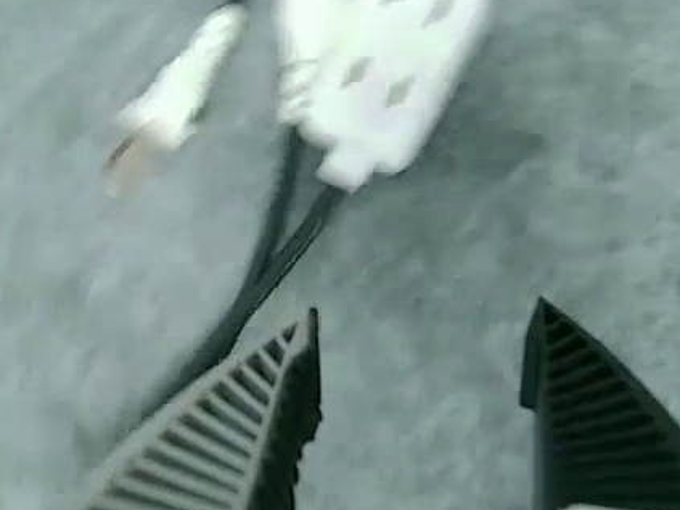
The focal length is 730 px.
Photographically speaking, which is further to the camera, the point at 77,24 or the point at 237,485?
the point at 77,24

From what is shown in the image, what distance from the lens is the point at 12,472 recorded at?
0.607 ft

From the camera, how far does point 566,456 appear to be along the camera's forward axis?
90 millimetres

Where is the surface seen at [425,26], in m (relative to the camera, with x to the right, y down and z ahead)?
(0.019, -0.050, 0.156)

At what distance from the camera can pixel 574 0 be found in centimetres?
15.2

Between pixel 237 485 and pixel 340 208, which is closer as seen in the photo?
pixel 237 485

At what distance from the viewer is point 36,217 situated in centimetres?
17.4

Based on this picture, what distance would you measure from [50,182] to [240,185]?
0.04m

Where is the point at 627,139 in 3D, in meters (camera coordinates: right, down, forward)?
(0.063, -0.025, 0.155)

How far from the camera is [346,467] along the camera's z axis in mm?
174

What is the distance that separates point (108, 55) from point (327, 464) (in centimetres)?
10.6

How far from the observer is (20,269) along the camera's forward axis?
6.93 inches

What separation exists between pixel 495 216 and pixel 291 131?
0.05m

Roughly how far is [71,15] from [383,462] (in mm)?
124

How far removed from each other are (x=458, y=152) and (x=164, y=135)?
0.07m

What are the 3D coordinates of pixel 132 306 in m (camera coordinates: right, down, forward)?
(-0.048, 0.012, 0.174)

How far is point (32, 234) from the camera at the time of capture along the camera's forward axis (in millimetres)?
174

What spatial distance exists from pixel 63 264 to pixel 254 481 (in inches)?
4.13

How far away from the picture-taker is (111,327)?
17.6 centimetres

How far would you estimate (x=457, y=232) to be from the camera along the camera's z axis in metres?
0.16
